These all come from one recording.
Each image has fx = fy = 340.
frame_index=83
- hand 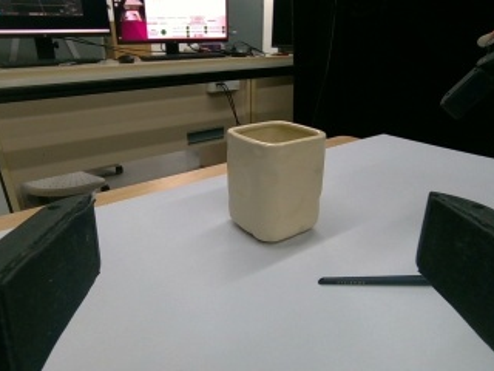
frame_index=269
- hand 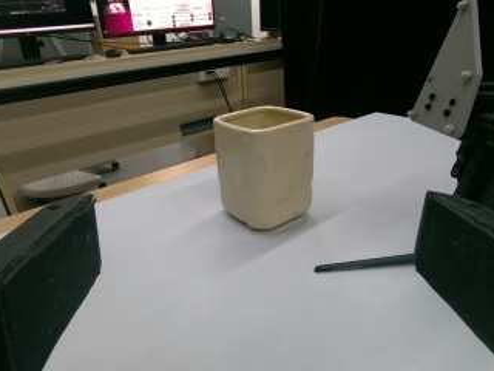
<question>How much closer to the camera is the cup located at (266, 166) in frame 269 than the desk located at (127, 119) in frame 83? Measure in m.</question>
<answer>1.152 metres</answer>
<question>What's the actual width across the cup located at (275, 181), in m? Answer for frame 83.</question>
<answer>About 0.096 metres</answer>
